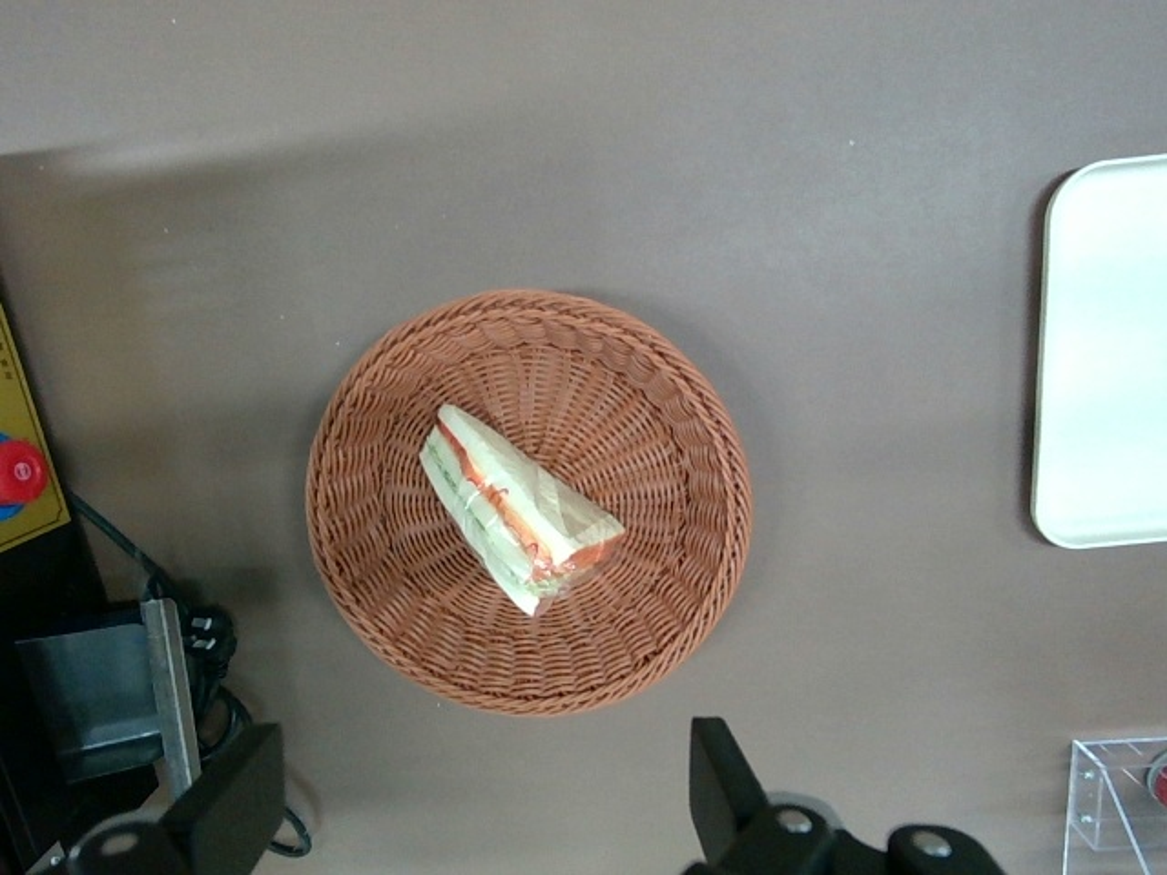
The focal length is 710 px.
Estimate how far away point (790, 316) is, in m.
0.48
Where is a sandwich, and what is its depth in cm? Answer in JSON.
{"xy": [516, 509], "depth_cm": 41.3}
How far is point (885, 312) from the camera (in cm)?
48.3
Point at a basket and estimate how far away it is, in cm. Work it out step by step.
Location: (684, 547)
Opposite edges: (372, 347), (684, 659)
Span in pixels = sqrt((684 - 372)^2 + (659 - 347)^2) = 441 px
True span ≈ 29.0 cm
Distance = focal length * true span / span in pixels = 710 * 29.0 / 441 = 46.7 cm
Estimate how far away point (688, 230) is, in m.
0.47
